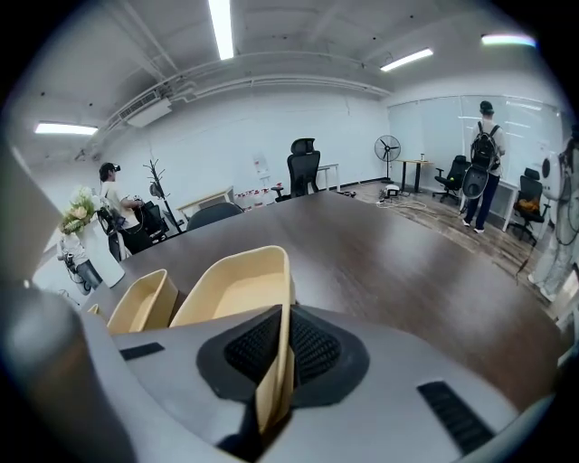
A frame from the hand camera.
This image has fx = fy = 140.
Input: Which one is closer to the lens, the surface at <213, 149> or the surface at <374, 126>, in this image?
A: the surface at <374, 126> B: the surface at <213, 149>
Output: B: the surface at <213, 149>
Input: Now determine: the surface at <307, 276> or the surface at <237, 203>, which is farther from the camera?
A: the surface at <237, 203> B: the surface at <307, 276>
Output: A: the surface at <237, 203>
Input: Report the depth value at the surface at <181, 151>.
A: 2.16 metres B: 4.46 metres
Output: A: 2.16 metres
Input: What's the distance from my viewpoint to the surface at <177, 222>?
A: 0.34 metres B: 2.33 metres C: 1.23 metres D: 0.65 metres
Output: B: 2.33 metres
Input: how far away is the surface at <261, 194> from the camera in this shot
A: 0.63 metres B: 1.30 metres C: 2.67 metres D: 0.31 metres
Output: C: 2.67 metres
